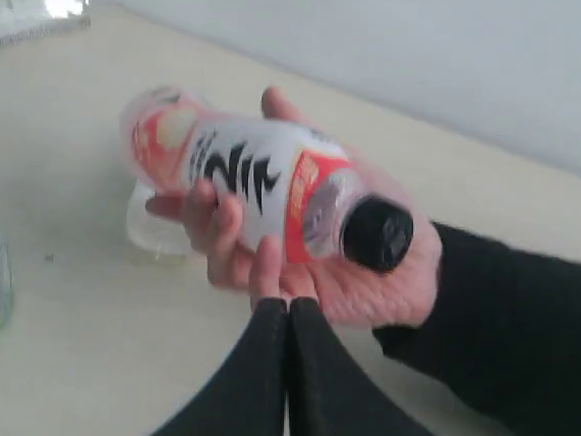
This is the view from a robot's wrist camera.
How much distance separates the camera from point x=329, y=292? A rough figure will do.
approximately 10 in

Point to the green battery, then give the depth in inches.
green battery not visible

Point x=524, y=222 and point x=577, y=422: which one is nearer to the camera?
point x=577, y=422

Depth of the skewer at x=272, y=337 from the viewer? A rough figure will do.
not in view

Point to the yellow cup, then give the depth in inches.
yellow cup not found

